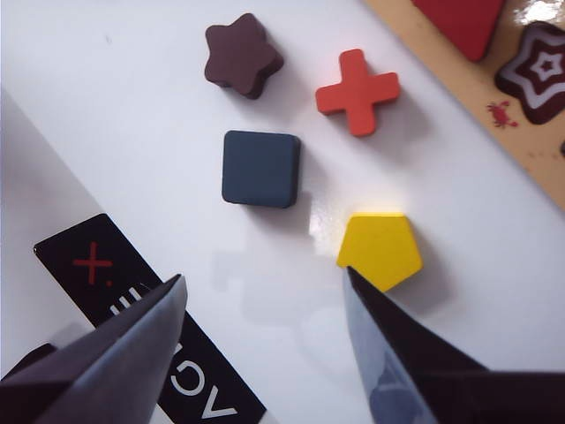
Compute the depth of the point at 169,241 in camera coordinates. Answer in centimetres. 22.0
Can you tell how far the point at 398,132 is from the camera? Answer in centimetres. 18.1
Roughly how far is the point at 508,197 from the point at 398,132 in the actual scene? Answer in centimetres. 5.3
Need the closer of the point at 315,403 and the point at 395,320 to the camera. point at 395,320
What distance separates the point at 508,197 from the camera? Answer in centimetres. 16.9
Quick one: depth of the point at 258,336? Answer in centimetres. 21.8
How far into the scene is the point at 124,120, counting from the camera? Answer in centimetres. 21.6
